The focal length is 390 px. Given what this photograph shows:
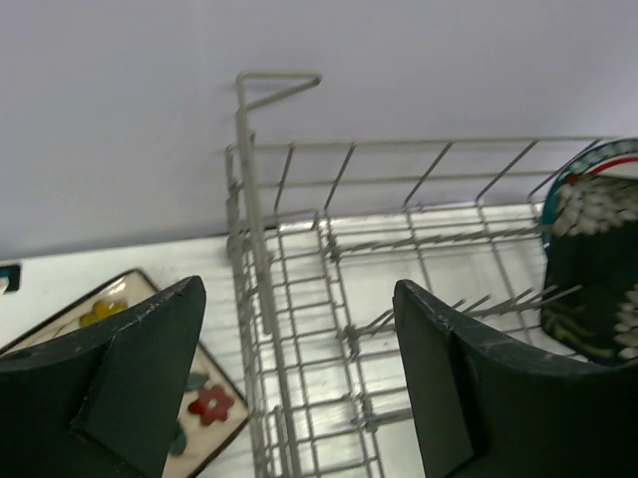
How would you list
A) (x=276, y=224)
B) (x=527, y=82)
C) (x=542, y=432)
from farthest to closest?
(x=276, y=224) > (x=527, y=82) > (x=542, y=432)

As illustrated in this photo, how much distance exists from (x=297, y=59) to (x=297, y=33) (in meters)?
0.022

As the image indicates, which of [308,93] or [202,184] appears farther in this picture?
[202,184]

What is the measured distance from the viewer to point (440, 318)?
99 mm

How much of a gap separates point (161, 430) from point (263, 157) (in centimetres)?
30.6

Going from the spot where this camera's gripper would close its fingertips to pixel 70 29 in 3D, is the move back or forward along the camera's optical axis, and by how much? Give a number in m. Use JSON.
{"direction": "forward", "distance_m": 0.082}

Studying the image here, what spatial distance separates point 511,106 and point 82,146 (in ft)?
1.345

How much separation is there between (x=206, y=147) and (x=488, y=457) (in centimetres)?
33.3

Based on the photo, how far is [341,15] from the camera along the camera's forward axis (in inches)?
10.55

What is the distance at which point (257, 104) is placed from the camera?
12.32 inches

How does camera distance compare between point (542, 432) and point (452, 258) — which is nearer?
point (542, 432)

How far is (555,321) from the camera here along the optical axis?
1.474 ft

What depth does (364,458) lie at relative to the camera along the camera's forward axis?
40.1 centimetres

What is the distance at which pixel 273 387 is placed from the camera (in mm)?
420

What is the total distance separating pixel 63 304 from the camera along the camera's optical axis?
0.421 meters

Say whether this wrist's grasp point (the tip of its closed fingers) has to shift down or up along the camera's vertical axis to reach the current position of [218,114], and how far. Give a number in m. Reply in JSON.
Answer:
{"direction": "up", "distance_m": 0.123}

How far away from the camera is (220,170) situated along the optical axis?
15.17 inches

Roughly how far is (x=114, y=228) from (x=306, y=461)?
1.050 ft

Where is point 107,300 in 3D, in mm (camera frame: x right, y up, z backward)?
(-219, -62, -418)

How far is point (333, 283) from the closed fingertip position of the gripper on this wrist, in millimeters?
336

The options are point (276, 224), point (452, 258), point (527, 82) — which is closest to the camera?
point (527, 82)

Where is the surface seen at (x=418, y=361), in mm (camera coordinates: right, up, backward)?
(31, -35, -115)

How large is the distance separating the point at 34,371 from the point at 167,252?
42.8 centimetres

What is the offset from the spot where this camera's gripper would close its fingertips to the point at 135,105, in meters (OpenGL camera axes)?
(-0.127, 0.120, -0.142)

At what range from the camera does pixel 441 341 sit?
0.306 feet

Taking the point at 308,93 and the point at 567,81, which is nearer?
the point at 308,93

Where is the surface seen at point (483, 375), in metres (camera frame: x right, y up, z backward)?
(0.031, -0.024, -0.070)
